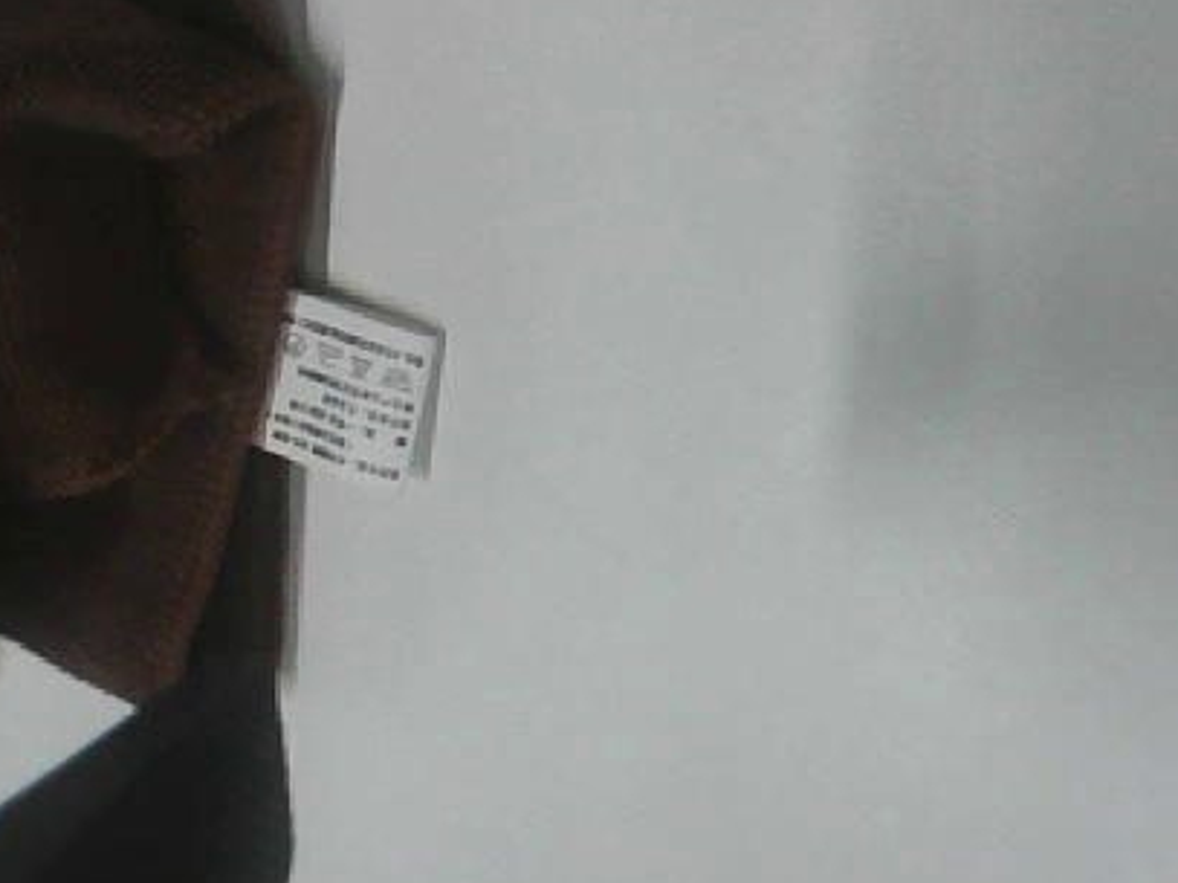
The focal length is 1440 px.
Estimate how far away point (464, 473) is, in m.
0.218
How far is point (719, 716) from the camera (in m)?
0.209
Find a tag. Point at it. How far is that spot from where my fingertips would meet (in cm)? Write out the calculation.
Where the fingertips would meet: pixel (764, 761), depth ≈ 12.0 cm
Tag: pixel (351, 392), depth ≈ 22.3 cm
Forward = object depth - fingertip depth = 22.3 - 12.0 = 10.3 cm
Right of the fingertips ≈ -6.3 cm
Down from the fingertips ≈ -3.0 cm
Straight-line distance = √(forward² + right² + down²) = √(10.3² + (-6.3)² + (-3.0)²) = 12.4 cm
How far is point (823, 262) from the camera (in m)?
0.186
